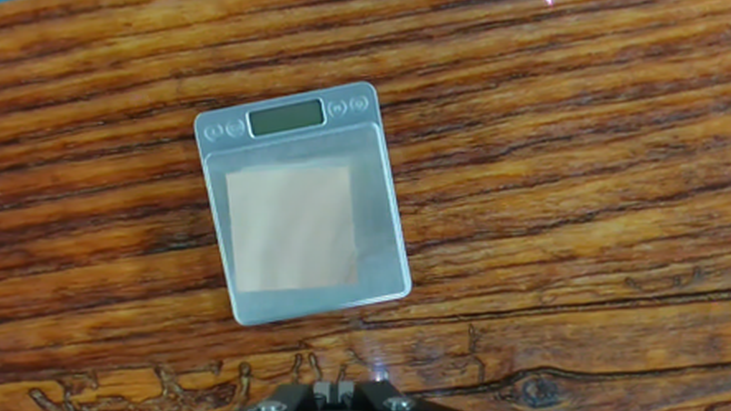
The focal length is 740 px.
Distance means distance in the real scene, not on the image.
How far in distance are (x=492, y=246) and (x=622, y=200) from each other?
0.260 feet

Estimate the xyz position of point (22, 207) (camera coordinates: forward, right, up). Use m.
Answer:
(0.435, -0.203, -0.001)

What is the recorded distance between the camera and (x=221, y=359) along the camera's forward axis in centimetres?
44.7

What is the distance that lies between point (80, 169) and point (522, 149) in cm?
25.9

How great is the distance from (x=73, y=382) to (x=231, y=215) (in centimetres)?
14.4

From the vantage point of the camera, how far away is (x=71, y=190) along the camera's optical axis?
17.11 inches

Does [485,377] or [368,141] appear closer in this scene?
[368,141]

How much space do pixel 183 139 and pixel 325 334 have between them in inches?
5.62

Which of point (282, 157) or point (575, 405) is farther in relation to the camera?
point (575, 405)

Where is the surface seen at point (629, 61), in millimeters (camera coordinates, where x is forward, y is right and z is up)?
(430, 150, 81)

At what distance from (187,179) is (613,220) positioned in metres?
0.25

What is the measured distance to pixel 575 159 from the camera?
1.429ft

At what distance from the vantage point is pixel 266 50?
1.405 ft

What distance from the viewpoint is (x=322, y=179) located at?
0.42 meters

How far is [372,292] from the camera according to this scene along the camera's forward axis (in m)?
0.43

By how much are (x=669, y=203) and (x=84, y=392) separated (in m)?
0.36

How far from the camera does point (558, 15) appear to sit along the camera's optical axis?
16.79 inches

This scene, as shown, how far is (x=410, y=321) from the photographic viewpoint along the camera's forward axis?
0.45 m

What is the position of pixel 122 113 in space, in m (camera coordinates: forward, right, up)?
(0.430, -0.141, 0.054)

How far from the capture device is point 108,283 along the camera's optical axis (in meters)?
0.44
